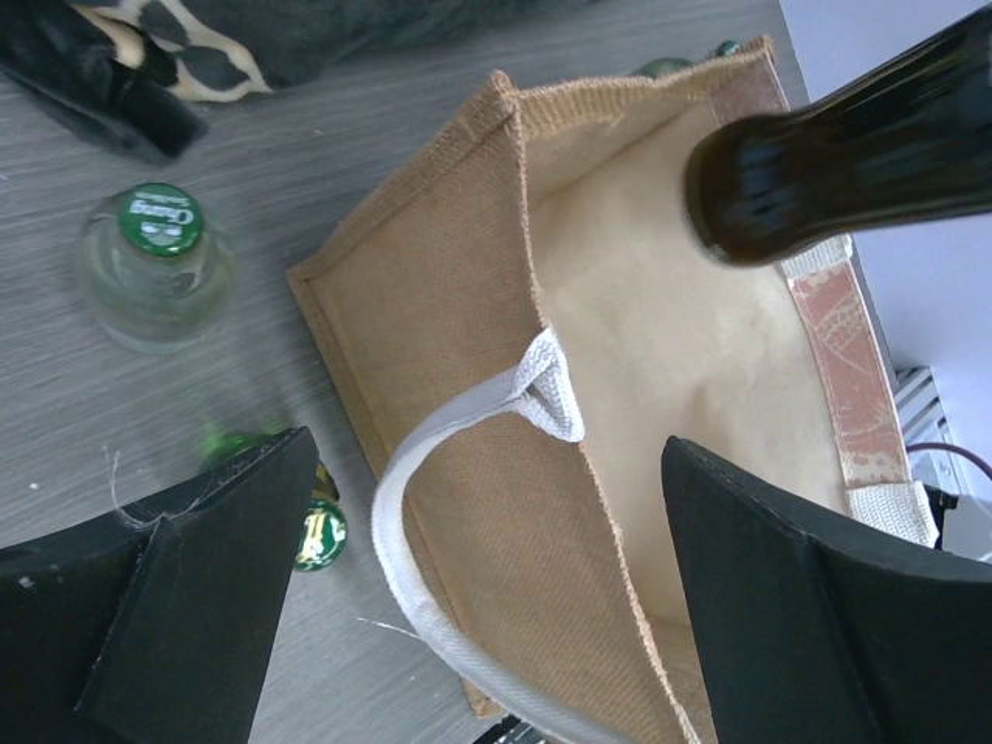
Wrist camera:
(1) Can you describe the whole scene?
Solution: A tan fabric bag with a pale handle lies open and looks empty inside, on a grey, wood-grain surface. Around it are bottles, including a clear one with a green cap, and a dark bottle reaches in from the upper right. Two dark gripper fingers come in from the lower left and lower right.
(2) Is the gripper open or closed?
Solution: The gripper is open, with a wide gap between its two dark fingers.
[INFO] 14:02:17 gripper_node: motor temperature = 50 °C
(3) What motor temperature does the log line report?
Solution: The log reports a motor temperature of 50 °C.
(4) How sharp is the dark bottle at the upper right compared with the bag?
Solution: Blurrier than the bag
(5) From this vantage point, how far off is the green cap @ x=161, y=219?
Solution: 21.0 cm.
